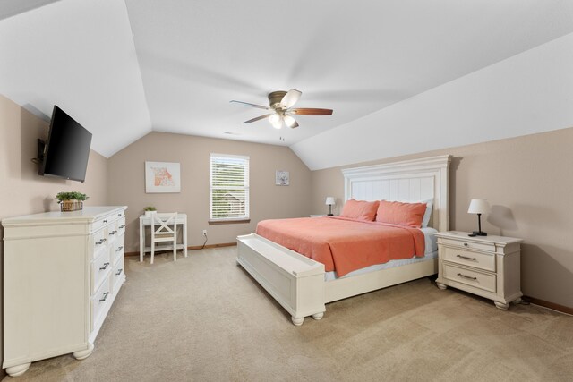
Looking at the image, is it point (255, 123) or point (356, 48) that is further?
point (255, 123)

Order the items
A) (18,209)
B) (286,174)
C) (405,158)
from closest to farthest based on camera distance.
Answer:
(18,209), (405,158), (286,174)

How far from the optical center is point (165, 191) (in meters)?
4.76

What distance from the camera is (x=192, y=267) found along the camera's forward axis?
149 inches

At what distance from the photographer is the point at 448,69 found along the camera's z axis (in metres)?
2.38

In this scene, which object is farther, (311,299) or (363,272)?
(363,272)

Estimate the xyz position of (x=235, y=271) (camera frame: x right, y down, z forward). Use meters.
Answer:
(-0.76, 1.20, 3.58)

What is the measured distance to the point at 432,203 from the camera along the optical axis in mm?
3520

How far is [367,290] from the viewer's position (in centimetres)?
266

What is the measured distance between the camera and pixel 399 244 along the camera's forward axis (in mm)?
2867

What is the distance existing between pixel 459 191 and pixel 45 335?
4.44m

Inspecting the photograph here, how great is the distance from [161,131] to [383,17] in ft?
14.2

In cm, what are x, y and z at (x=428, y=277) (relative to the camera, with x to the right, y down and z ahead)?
(194, 119, 327)

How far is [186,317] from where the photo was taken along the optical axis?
2289mm

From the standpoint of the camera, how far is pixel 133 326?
210 cm

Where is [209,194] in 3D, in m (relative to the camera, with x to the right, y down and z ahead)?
(-1.66, 0.08, 5.18)

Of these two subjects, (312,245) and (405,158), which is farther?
(405,158)

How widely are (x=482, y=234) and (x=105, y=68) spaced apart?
4.19m

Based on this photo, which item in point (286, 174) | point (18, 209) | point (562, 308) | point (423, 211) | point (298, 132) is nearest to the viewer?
point (18, 209)

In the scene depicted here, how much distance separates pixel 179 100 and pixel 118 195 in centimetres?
244

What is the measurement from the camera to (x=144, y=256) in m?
4.37

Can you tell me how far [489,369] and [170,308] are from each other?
269 centimetres

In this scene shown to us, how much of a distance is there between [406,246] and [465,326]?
985 mm
